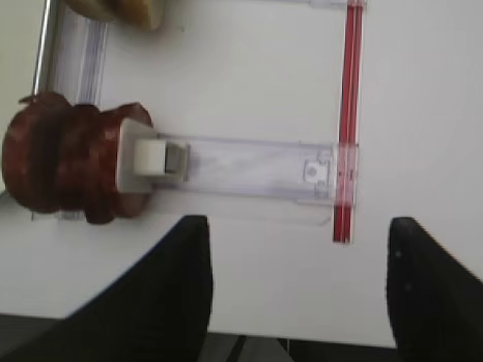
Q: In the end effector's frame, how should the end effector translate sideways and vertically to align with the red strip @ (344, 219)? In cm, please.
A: right by 2.8 cm, down by 9.4 cm
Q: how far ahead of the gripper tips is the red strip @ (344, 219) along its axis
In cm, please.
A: about 15.9 cm
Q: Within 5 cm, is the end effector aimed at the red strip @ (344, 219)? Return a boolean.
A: false
